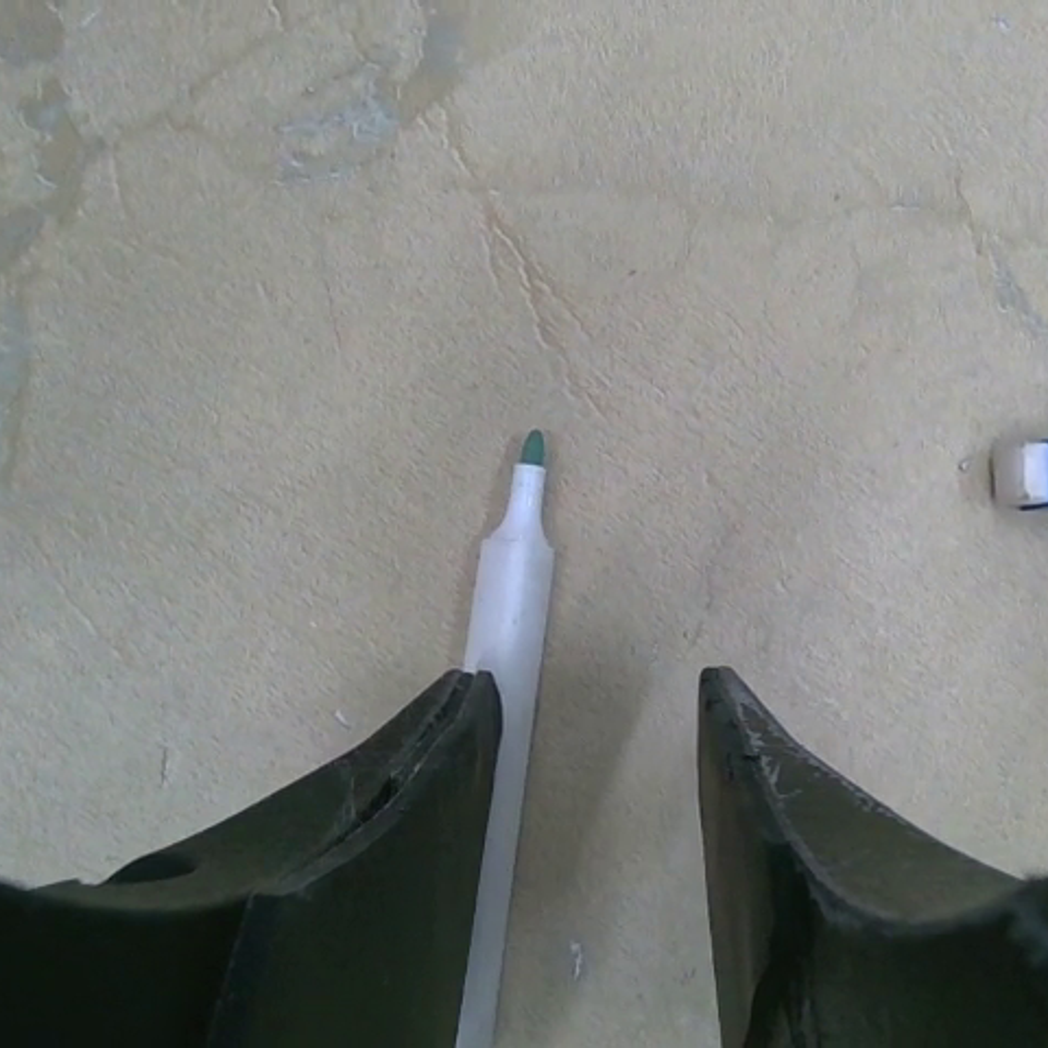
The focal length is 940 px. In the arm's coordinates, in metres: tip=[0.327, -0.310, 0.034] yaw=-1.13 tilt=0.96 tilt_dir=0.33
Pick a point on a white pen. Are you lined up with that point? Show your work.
White pen: pixel (505, 638)
Spot straight below the gripper: (584, 679)
Offset right in the image ~ -0.014 m
Offset up in the image ~ 0.007 m
Image right, in the arm's axes = (cos(yaw), sin(yaw)) = (cos(-1.13), sin(-1.13)) = (0.427, -0.904)
Image up, in the arm's axes = (-sin(yaw), cos(yaw)) = (0.904, 0.427)
Move = offset right * image right + offset up * image up = -0.014 * (0.427, -0.904) + 0.007 * (0.904, 0.427) = (0.000, 0.016) m
New position = tip + move = (0.327, -0.310) + (0.000, 0.016) = (0.327, -0.294) m
Distance to move = sqrt(0.000**2 + 0.016**2) = 0.016 m
Lined up (within 0.02 m)? 0.016 < 0.02, so yes
